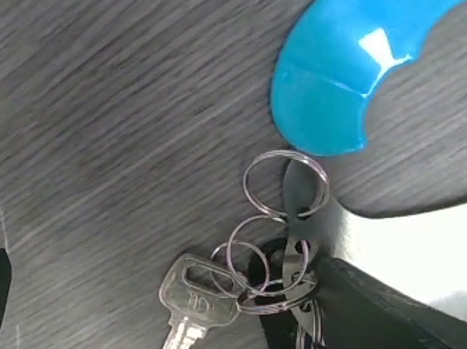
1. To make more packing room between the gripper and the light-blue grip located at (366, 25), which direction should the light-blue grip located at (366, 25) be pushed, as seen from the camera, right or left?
right
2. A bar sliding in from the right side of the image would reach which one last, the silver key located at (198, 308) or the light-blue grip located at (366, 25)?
the silver key
